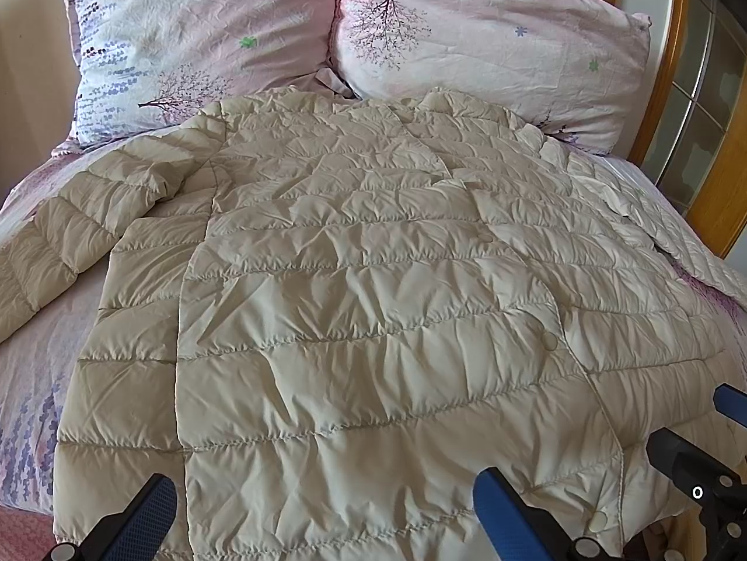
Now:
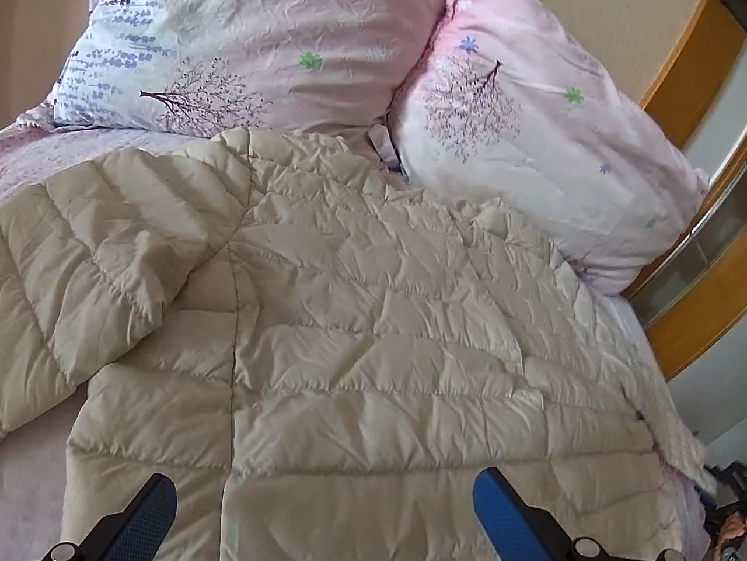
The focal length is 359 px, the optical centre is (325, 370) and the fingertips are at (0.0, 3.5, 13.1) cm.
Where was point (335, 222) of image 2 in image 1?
[288, 132]
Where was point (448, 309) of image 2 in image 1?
[377, 155]
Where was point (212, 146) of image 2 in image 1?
[195, 119]
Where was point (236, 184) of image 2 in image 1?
[215, 133]
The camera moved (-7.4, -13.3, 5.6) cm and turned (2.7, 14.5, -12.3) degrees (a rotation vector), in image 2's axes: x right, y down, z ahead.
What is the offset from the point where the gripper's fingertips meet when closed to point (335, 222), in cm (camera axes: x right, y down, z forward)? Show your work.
Same point in image 1: (288, 132)
Lens distortion: large, but it has little effect on this depth
With the camera's turn undone = (288, 132) rotated by (-2.7, -14.5, 12.3) degrees = (247, 134)
Shift in x = 247 - 335 = -88 px
Pixels from centre = 247 - 325 = -78 px
Depth = (focal length * move right - pixels from centre * move ahead) / shift = (359 * (-7.4) - (-78) * 5.6) / (-88) = (-2656.6 - (-436.8)) / (-88) = -2219.8 / (-88) = 25.2 cm
Right of the camera: about 0.8 cm
Down from the camera: about -11.0 cm
From the fingertips = (right, down, depth) - fingertips = (0.8, -11.0, 25.2) - (0.0, 3.5, 13.1) = (0.8, -14.5, 12.1) cm
Between the fingers? no
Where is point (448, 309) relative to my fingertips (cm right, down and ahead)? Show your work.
Same point in image 1: (377, 155)
Lens distortion: too large to triangulate
Depth: about 24.3 cm
Right of the camera: about 8.8 cm
Down from the camera: about -4.3 cm
From the fingertips = (right, down, depth) - fingertips = (8.8, -4.3, 24.3) - (0.0, 3.5, 13.1) = (8.8, -7.8, 11.2) cm
Between the fingers? no
